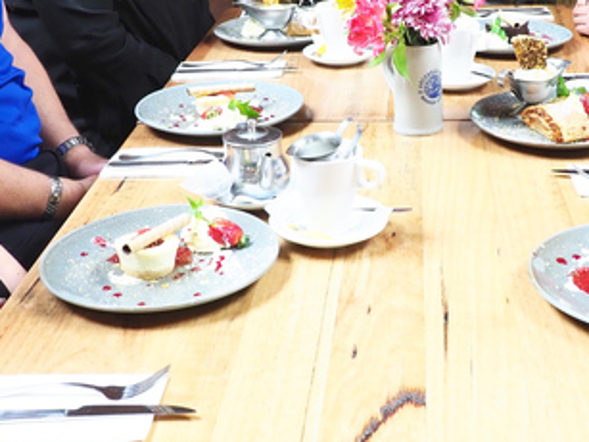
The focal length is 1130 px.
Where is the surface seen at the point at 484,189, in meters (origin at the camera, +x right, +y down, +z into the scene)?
(0.27, -0.04, 1.58)

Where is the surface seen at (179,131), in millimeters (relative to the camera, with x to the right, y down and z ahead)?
(-185, -145, 1839)

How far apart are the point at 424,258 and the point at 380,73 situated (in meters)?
0.92

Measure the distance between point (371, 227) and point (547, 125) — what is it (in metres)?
0.46

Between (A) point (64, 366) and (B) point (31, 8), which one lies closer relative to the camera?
(A) point (64, 366)

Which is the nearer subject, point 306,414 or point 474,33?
point 306,414

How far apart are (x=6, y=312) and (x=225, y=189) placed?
0.39m

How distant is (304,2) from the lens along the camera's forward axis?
2794mm

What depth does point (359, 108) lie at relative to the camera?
201cm

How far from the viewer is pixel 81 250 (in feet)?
4.59

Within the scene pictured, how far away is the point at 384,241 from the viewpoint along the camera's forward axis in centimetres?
143

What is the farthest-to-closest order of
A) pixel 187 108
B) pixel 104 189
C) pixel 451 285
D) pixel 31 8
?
pixel 31 8, pixel 187 108, pixel 104 189, pixel 451 285

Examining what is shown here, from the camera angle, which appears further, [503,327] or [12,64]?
[12,64]

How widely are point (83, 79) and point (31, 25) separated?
0.16 meters

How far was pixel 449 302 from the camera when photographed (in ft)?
4.14

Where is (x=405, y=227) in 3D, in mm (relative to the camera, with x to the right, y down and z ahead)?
(145, 8, 1467)

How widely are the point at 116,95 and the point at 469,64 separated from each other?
887 millimetres

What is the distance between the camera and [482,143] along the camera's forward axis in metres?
1.77

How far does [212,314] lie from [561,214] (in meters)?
0.50

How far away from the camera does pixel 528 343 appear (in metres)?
1.16

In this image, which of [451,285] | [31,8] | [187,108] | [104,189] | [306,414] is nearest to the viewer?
[306,414]

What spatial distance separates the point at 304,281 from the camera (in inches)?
52.5

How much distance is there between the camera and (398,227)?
147 cm
